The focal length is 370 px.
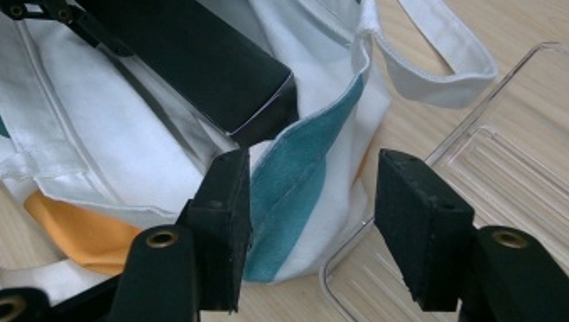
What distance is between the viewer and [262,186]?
14.1 cm

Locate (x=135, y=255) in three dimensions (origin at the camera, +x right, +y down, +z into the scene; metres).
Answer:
(-0.027, 0.017, 0.066)

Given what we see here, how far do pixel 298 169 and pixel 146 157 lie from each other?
0.105m

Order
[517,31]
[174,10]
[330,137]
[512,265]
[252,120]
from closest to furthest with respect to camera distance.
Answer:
[512,265] < [330,137] < [252,120] < [174,10] < [517,31]

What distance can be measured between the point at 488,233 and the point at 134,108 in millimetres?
212

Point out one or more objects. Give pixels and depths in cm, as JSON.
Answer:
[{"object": "bag", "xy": [298, 181], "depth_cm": 15.6}, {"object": "box", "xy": [179, 36], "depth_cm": 20.8}]

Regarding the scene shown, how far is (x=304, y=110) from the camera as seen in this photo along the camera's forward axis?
20.2 cm

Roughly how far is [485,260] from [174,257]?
55mm

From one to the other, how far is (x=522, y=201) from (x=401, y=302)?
0.311 feet

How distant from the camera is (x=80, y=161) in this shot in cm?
20.9

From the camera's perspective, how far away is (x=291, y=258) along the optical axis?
0.535 feet

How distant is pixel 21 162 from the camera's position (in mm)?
191

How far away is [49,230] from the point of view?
194mm

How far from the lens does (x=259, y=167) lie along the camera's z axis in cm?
13.7

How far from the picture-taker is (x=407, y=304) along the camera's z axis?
0.197 metres

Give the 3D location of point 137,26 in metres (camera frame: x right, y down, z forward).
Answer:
(-0.087, -0.080, 0.214)

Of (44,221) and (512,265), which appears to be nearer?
(512,265)

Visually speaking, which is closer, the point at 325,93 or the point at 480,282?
the point at 480,282
